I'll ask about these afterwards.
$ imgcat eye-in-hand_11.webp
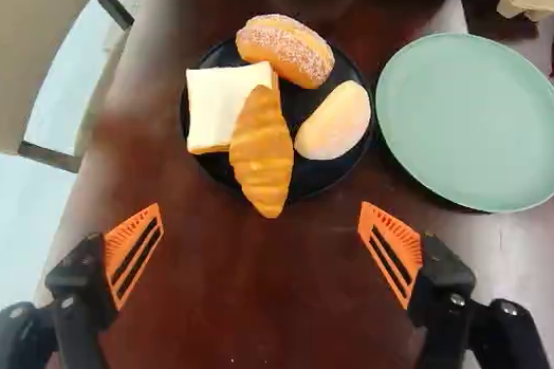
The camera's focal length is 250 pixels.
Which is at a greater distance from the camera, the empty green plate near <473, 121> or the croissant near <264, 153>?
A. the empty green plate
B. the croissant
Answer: A. the empty green plate
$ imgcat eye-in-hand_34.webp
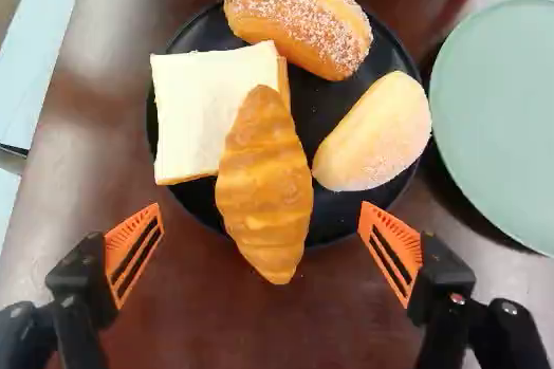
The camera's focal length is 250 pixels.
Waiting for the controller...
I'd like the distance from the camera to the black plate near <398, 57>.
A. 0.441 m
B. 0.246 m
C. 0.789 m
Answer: B. 0.246 m
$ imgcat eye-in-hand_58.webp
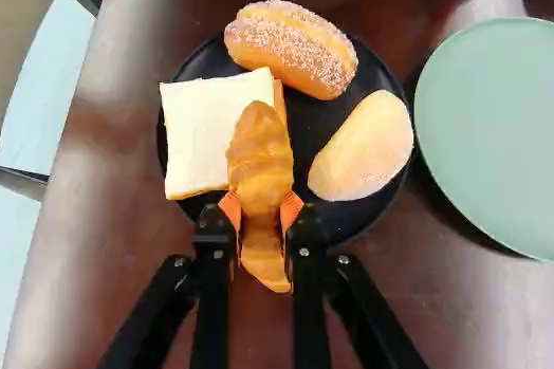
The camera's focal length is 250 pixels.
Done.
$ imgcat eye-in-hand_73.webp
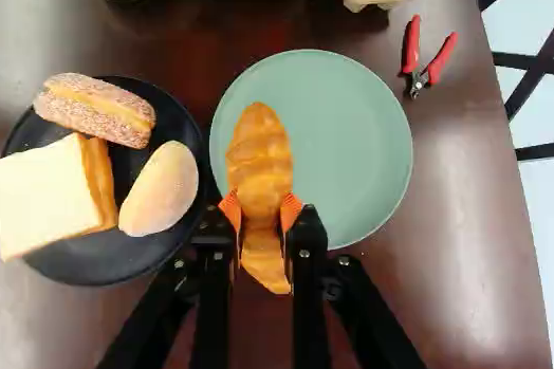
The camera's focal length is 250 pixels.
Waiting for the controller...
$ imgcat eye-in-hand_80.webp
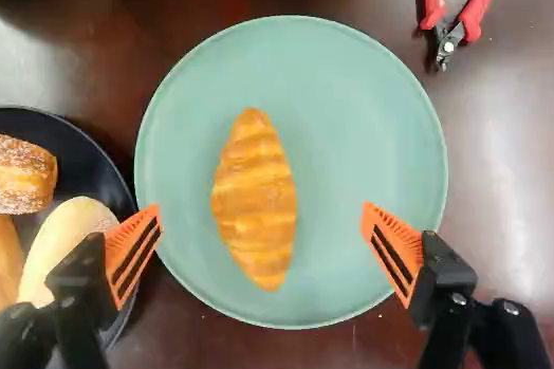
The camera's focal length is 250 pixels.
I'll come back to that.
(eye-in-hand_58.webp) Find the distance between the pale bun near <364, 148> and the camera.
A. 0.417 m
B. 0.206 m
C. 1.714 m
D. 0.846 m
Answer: B. 0.206 m
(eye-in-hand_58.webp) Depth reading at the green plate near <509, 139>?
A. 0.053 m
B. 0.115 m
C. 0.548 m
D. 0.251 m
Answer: D. 0.251 m
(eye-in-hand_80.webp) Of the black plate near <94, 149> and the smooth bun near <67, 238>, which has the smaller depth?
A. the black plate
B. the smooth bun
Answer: B. the smooth bun
